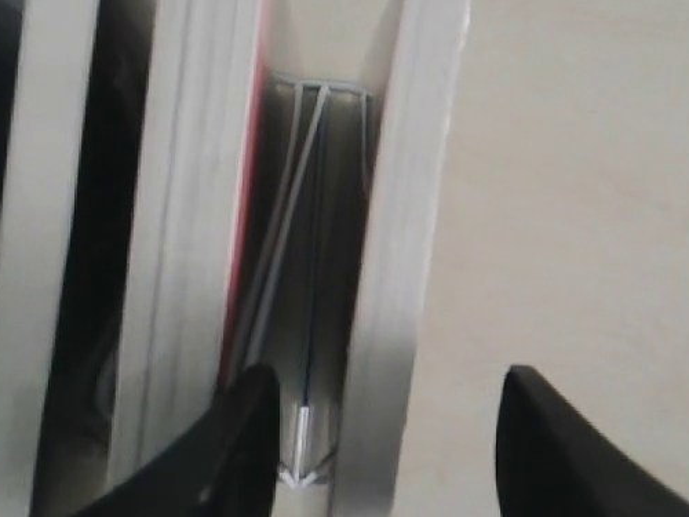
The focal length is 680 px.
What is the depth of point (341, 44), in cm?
32.2
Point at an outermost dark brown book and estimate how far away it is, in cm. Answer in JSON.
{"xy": [403, 208], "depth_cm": 11.7}
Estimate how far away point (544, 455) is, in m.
0.09
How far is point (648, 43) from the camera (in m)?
0.33
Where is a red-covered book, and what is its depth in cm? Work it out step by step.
Location: (208, 139)
Edge pixels: (136, 204), (237, 215)
Apparent span = √((237 - 136)² + (215 - 204)²) = 102 px
True span ≈ 1.7 cm
Depth = focal length × true span / apparent span = 680 × 1.7 / 102 = 11.3 cm
